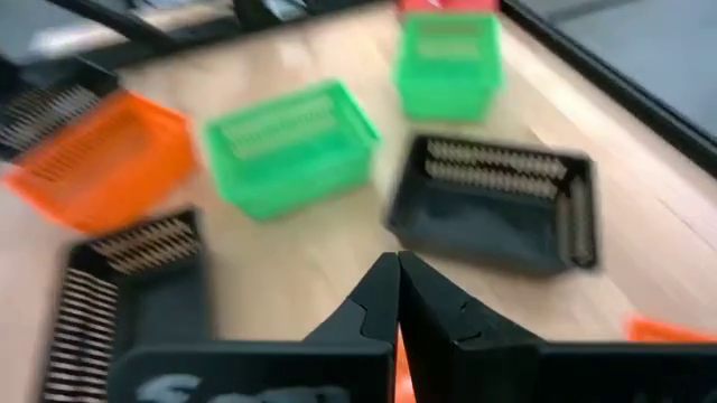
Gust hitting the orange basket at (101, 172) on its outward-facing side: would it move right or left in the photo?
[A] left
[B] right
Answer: B
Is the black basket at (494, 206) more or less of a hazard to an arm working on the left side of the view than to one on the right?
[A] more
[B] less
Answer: B
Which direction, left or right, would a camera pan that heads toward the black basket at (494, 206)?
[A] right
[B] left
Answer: A
